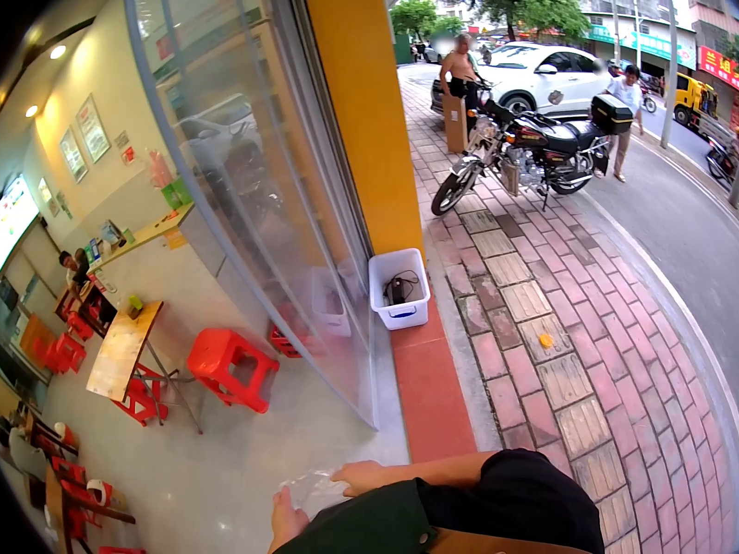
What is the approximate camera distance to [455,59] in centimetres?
248.4

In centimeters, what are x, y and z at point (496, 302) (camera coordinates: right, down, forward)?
(81.2, 16.4, 169.9)

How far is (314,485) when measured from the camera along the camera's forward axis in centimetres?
51.7

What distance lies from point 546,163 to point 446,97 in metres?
1.793

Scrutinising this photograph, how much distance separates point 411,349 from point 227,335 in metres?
1.038

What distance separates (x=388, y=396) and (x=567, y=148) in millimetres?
2292

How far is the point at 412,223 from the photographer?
172.0cm

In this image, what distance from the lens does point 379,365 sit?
1527 millimetres

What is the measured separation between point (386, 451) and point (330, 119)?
5.526 feet

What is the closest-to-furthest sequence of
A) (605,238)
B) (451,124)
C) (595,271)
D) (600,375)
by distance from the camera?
1. (600,375)
2. (595,271)
3. (605,238)
4. (451,124)

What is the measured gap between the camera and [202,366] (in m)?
1.272

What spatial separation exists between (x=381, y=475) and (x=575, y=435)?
126.4cm

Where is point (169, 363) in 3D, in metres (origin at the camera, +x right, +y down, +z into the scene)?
(-1.703, 0.704, 1.869)

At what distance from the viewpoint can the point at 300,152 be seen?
1.101 metres

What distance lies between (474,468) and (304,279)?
1007 millimetres

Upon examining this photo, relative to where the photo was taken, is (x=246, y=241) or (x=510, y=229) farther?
(x=510, y=229)

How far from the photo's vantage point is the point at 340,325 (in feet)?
4.430

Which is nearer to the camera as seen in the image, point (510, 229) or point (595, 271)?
point (595, 271)

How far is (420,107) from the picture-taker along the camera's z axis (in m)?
5.521

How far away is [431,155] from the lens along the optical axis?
3.456 meters

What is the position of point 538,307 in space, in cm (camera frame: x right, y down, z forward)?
(107.1, 19.2, 157.9)

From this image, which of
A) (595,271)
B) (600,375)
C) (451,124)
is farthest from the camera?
(451,124)
